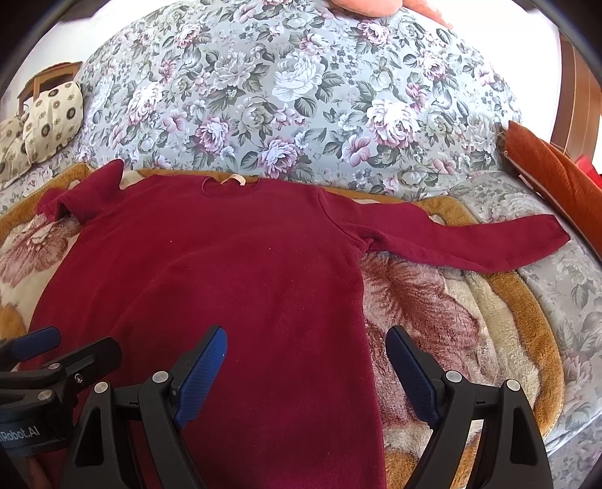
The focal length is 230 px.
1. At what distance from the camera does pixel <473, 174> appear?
approximately 36.6 centimeters
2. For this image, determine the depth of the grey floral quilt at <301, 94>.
approximately 42.1 centimeters
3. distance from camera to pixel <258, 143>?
approximately 48.0 centimeters
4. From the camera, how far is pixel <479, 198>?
approximately 37.3 centimeters
